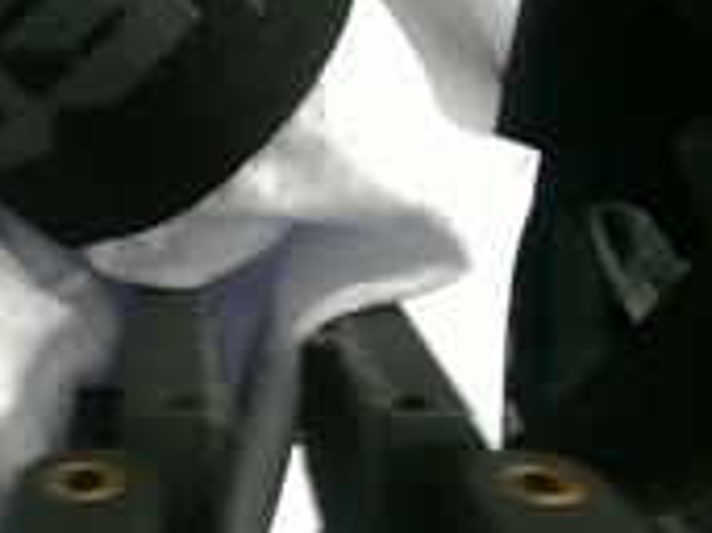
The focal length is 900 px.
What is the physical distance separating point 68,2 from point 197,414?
0.047m

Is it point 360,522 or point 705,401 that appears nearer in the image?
point 360,522

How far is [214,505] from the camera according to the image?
0.250 ft

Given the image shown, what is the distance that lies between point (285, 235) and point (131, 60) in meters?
0.027

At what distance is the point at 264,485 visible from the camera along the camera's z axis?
10.2 cm

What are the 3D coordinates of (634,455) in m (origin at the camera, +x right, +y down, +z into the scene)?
(0.116, 0.081, 0.415)

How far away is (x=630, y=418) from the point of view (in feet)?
1.325

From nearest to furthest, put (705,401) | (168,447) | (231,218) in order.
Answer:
(168,447) → (231,218) → (705,401)

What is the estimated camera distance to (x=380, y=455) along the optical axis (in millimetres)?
79

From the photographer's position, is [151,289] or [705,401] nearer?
[151,289]

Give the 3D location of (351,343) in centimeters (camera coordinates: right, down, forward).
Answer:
(-0.1, 0.8, 9.6)

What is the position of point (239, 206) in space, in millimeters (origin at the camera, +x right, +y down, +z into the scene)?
(-13, -7, 97)

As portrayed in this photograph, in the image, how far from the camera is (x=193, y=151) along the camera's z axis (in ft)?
0.290

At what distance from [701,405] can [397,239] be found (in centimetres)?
30.6

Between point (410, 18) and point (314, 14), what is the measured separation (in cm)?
22.3

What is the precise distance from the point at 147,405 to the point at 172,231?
0.94 inches

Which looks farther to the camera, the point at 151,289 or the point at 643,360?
the point at 643,360

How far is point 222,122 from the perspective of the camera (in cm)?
8.9

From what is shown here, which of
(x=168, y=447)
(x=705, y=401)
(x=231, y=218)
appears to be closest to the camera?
(x=168, y=447)

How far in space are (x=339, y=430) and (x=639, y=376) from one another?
1.061ft

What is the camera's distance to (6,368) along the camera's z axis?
0.086 meters

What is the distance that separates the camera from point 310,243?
0.357 feet

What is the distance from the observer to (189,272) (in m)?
0.104
